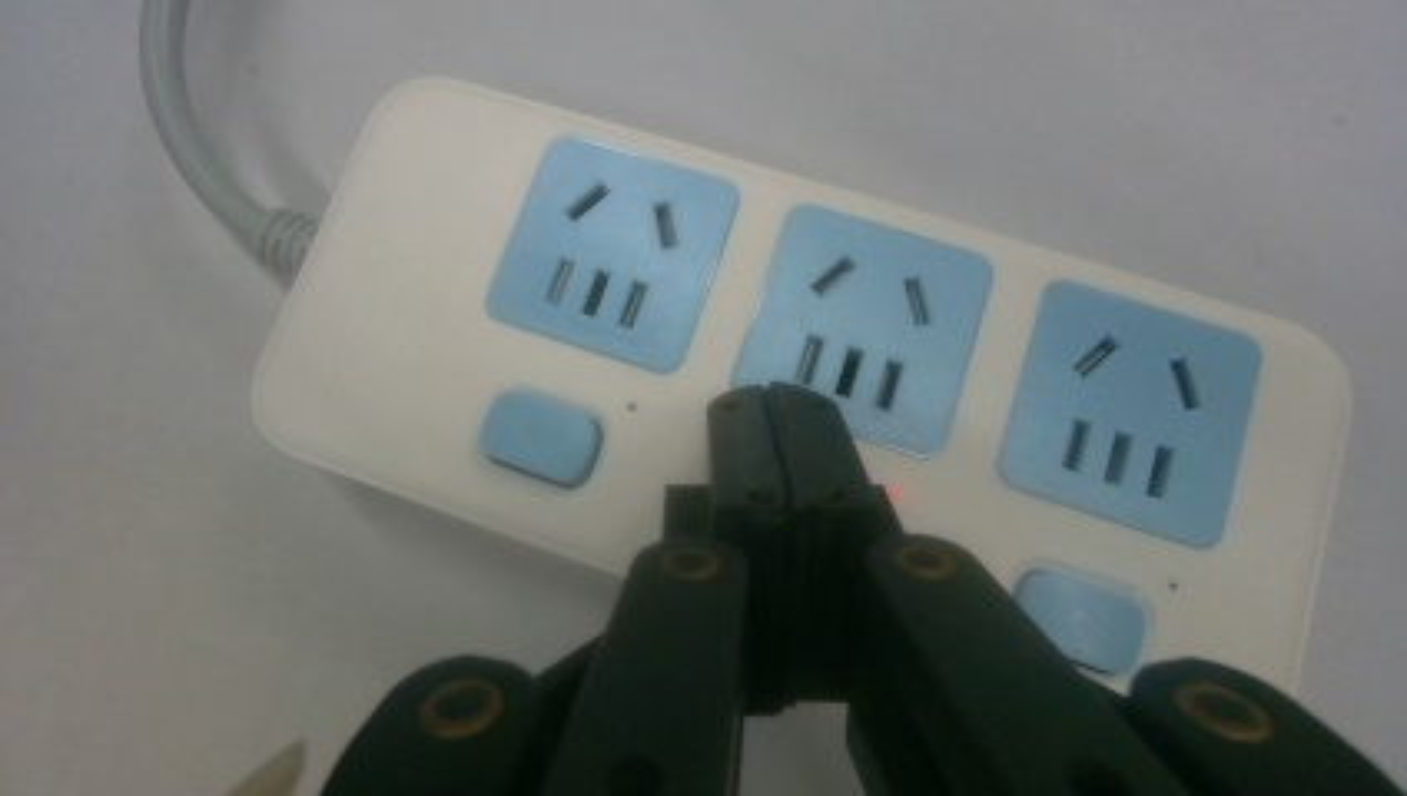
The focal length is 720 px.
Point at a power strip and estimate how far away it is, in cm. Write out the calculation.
Location: (569, 273)
Edge pixels: (309, 260), (1320, 551)
Span in the image = √((1320 − 309)² + (551 − 260)²) = 1052 px
True span ≈ 16.4 cm
Distance = focal length × true span ÷ span in the image = 720 × 16.4 ÷ 1052 = 11.2 cm
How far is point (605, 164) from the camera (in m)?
0.121
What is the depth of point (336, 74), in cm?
15.9
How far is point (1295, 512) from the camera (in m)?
0.106
